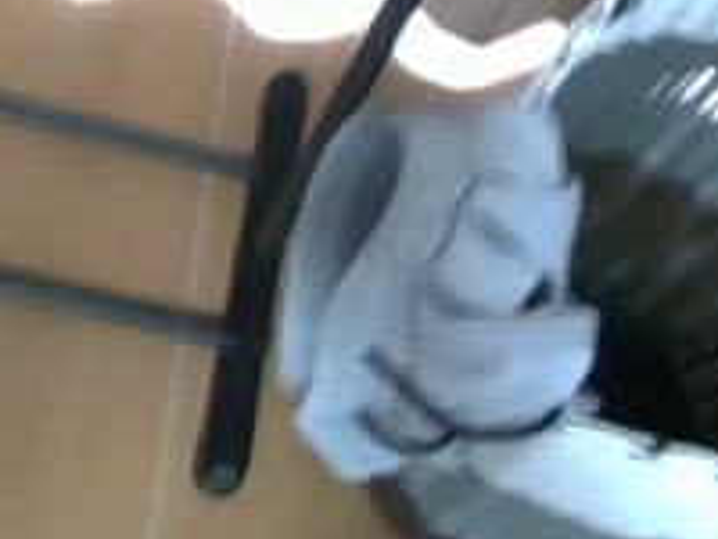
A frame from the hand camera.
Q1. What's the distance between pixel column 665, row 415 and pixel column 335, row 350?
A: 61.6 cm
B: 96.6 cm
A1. A

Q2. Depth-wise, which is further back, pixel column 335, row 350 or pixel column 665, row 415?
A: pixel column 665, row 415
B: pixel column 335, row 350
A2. A

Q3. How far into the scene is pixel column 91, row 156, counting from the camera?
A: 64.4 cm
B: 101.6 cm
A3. B

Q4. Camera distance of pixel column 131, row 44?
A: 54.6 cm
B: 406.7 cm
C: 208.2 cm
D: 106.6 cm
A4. D

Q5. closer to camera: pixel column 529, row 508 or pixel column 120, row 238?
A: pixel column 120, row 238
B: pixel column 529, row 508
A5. B

